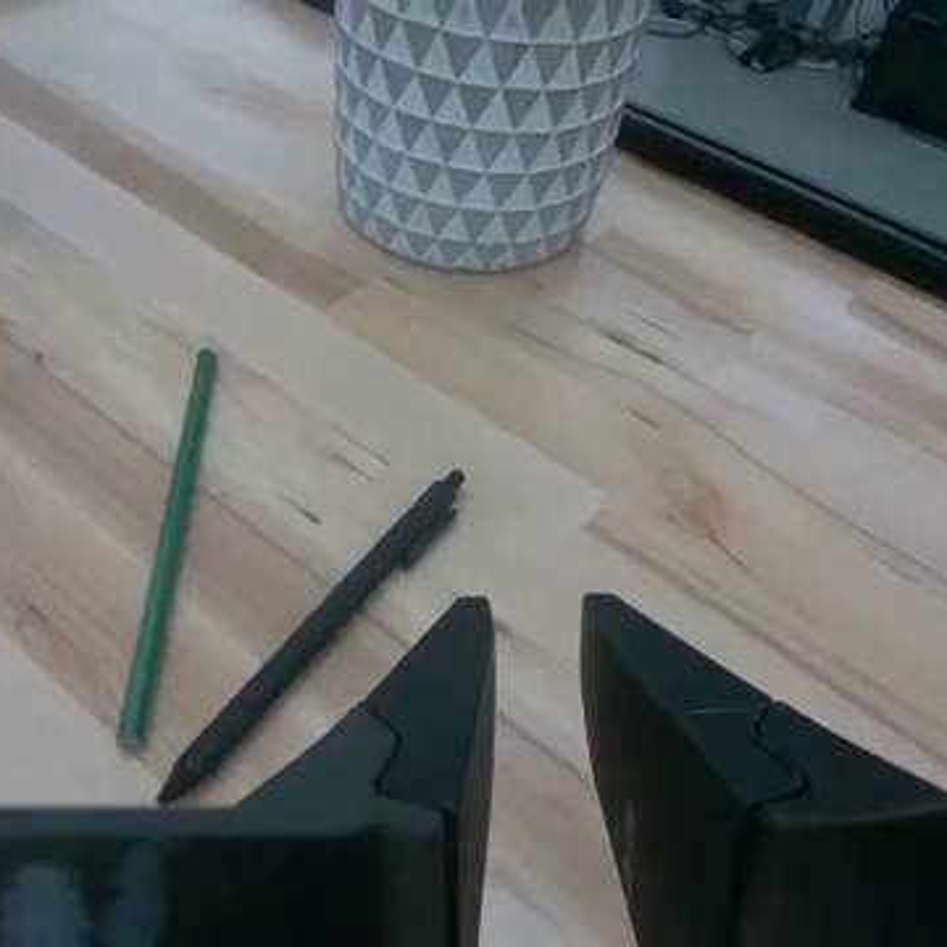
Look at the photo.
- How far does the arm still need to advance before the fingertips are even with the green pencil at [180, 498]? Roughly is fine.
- Estimated 18 cm.
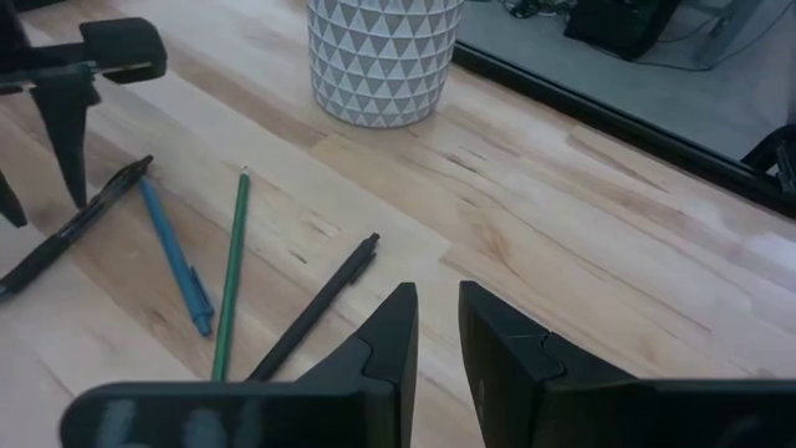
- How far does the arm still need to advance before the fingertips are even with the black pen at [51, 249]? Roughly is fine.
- Estimated 14 cm.
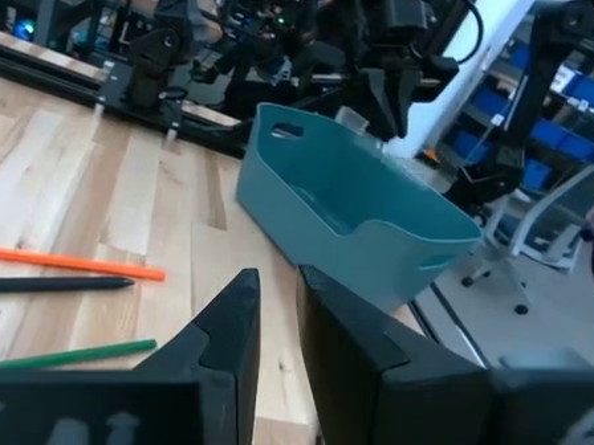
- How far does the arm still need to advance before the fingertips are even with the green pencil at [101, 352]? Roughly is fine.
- Estimated 14 cm.
